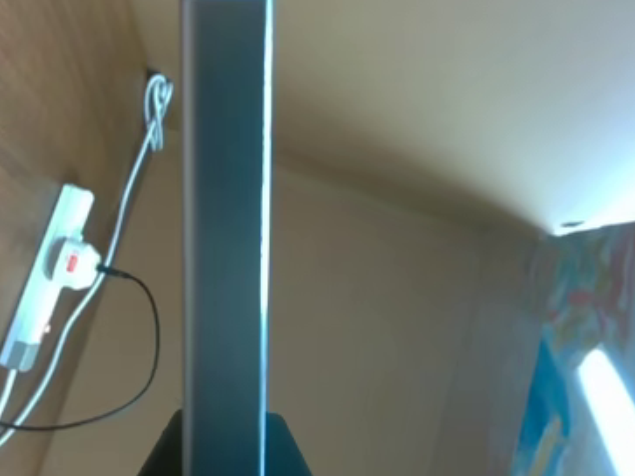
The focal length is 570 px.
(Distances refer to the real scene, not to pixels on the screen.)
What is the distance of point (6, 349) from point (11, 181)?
0.20 metres

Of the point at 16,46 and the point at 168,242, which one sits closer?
the point at 16,46

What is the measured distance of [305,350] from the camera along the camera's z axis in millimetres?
1003

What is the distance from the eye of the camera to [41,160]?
0.49 meters

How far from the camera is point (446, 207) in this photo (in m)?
1.03

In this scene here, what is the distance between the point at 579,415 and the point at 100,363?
2.35 m

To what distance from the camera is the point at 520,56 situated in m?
0.56

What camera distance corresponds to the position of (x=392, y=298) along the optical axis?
104.8 centimetres

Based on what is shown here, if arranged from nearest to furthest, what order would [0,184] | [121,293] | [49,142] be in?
1. [0,184]
2. [49,142]
3. [121,293]

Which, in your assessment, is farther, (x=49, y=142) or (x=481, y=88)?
(x=481, y=88)

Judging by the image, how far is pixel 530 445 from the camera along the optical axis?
262.7 cm

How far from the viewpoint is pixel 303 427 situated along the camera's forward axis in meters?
0.99

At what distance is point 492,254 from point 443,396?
271mm

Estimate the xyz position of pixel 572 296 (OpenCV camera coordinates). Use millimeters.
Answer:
(1115, 260, 2702)

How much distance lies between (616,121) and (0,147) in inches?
23.72

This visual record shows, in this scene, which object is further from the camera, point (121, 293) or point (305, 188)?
point (305, 188)

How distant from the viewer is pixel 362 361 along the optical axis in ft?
3.37

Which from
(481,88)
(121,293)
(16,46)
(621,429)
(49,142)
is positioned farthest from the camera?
(621,429)

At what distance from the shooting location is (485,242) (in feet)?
3.58

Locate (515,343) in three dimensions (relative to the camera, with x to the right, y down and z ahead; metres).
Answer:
(0.349, 0.191, 1.082)

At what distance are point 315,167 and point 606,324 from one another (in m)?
2.20

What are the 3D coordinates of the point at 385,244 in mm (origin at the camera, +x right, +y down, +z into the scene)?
(118, 11, 1052)

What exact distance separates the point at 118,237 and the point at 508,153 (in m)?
0.60
